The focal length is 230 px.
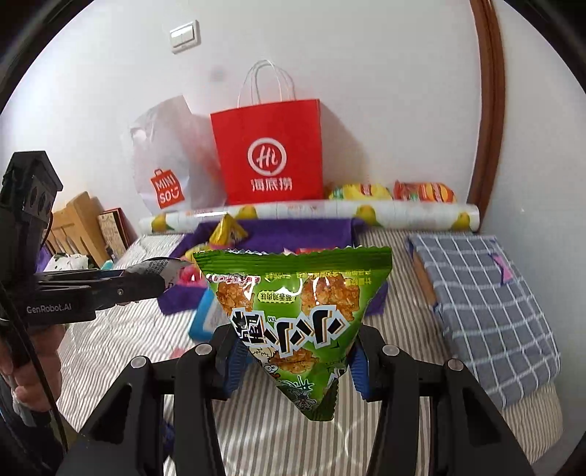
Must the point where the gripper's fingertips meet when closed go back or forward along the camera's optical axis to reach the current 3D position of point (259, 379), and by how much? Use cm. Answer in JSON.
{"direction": "forward", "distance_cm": 10.0}

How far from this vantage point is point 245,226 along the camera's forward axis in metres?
0.47

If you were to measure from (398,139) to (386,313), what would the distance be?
431 mm

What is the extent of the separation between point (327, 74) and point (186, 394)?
572 millimetres

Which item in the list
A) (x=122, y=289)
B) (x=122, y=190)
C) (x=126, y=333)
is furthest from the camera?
(x=122, y=190)

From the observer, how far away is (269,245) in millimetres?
439

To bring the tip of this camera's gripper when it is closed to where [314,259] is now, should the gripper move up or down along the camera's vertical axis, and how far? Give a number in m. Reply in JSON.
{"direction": "up", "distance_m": 0.033}

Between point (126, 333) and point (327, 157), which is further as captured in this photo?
point (327, 157)

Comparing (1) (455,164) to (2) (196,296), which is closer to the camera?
(2) (196,296)

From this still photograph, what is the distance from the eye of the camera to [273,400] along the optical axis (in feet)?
0.68

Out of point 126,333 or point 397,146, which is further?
point 397,146

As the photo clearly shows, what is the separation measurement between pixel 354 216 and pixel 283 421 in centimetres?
36.7

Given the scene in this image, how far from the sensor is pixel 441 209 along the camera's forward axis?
41.8 centimetres

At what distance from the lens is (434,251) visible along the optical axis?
13.13 inches

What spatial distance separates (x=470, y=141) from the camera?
432 mm

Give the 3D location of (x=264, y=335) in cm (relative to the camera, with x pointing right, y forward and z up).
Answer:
(-1.2, 7.7, -3.1)

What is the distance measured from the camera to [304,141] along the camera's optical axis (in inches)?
16.28

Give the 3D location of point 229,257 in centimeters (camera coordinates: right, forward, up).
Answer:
(-2.5, 8.0, -0.3)

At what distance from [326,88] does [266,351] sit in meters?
0.54

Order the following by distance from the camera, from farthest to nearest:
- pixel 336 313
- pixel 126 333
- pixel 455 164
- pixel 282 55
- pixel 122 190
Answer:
pixel 122 190, pixel 455 164, pixel 282 55, pixel 126 333, pixel 336 313

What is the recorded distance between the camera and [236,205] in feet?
1.71

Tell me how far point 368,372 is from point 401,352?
0.053 ft

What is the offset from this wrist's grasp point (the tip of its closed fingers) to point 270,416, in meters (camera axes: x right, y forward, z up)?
(-0.030, 0.062, -0.141)

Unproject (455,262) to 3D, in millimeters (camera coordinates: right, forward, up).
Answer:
(266, 315, -22)

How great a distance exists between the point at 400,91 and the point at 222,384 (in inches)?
23.70

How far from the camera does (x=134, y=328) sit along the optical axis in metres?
0.28

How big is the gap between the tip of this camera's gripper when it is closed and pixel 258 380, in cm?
15.9
